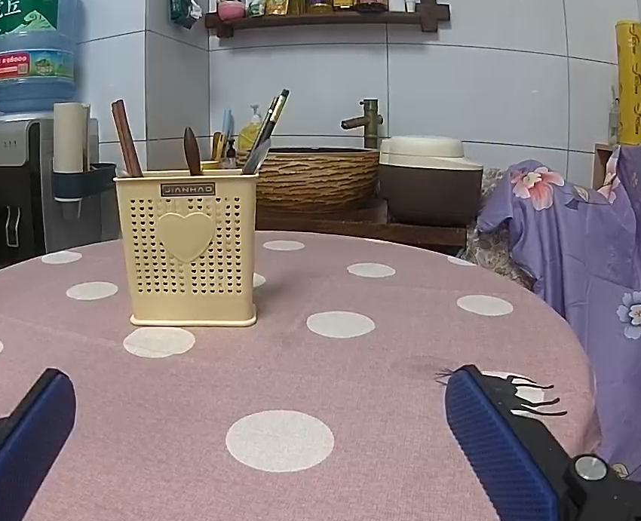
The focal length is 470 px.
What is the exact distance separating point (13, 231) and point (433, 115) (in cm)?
124.1

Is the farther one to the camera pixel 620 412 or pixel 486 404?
pixel 620 412

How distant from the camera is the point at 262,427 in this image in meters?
0.31

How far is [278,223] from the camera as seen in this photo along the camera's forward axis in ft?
3.41

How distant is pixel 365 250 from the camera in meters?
0.77

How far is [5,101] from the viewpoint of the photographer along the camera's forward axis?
0.92 m

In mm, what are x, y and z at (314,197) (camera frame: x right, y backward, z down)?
(-14, -1071, -145)

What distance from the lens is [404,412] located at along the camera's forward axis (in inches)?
12.92

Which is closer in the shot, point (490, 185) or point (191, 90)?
point (490, 185)

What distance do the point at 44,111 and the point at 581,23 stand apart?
161.6 cm

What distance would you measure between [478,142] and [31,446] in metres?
1.45

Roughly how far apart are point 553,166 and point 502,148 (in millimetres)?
182

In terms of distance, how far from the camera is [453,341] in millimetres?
446

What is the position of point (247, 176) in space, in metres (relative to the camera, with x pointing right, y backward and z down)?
(-0.068, -0.427, -0.079)

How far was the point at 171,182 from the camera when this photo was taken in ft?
1.37

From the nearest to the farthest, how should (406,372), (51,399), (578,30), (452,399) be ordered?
(51,399), (452,399), (406,372), (578,30)

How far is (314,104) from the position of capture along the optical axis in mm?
1413

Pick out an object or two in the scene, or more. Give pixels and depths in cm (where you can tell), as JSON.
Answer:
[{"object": "basket", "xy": [315, 177], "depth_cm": 104.8}, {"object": "round pink polka-dot table", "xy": [182, 476], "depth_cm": 25.1}, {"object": "cream perforated utensil holder", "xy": [193, 255], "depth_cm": 44.4}, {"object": "dark wooden handle", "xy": [191, 151]}]
